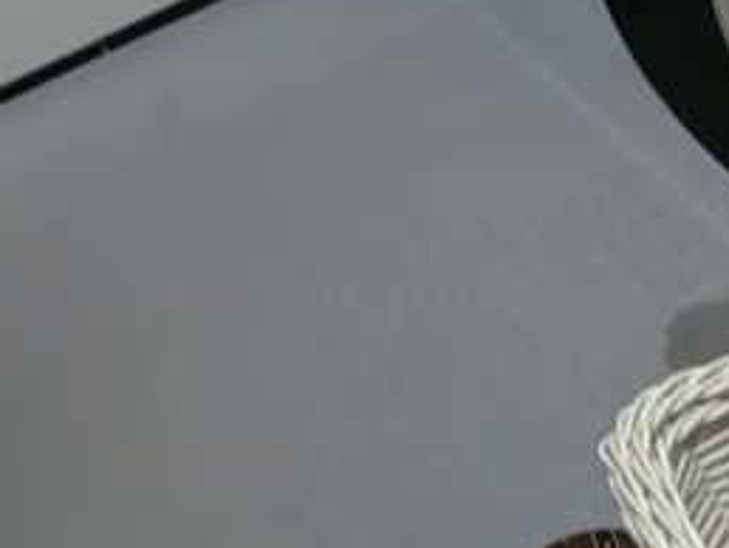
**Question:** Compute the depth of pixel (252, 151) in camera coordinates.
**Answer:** 1364 millimeters

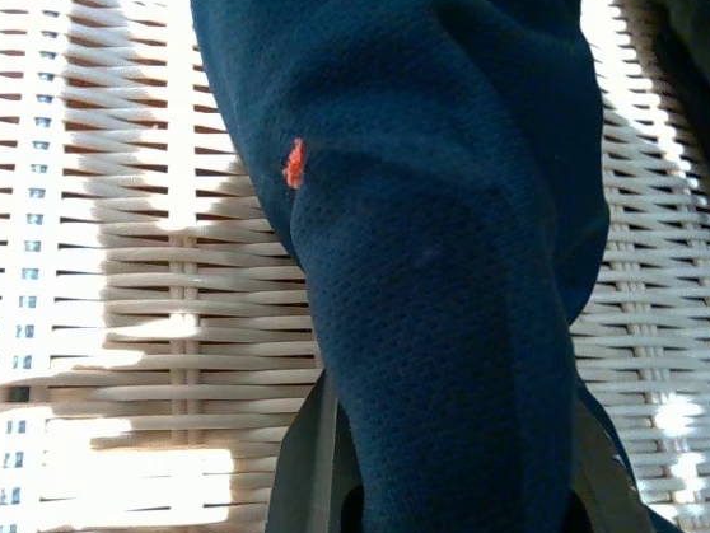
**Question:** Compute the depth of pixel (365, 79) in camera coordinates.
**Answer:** 70 millimeters

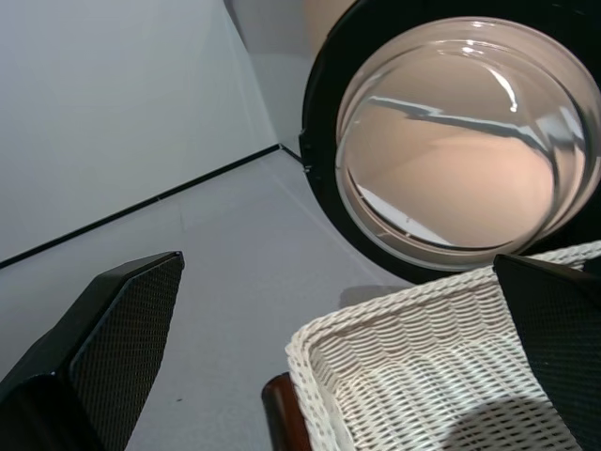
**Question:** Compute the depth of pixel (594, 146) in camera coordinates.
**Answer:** 337 millimeters

